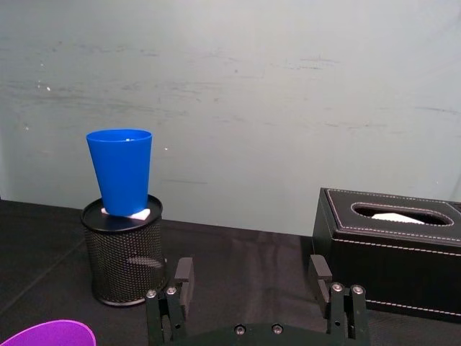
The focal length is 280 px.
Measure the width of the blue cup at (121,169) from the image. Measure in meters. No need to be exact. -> 0.05
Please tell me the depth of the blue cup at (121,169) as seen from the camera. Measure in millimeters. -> 267
